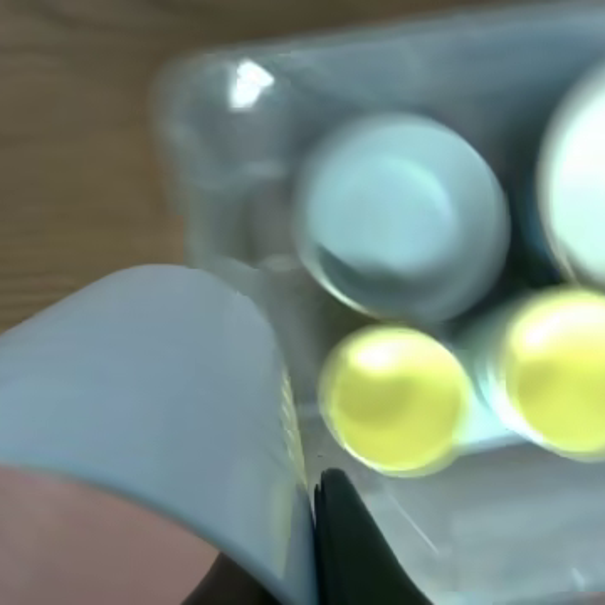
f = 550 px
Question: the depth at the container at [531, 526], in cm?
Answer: 38.0

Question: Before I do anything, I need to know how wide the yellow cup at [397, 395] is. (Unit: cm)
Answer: 7.9

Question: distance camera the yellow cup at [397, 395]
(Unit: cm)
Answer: 29.6

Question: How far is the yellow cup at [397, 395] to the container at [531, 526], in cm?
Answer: 17.5

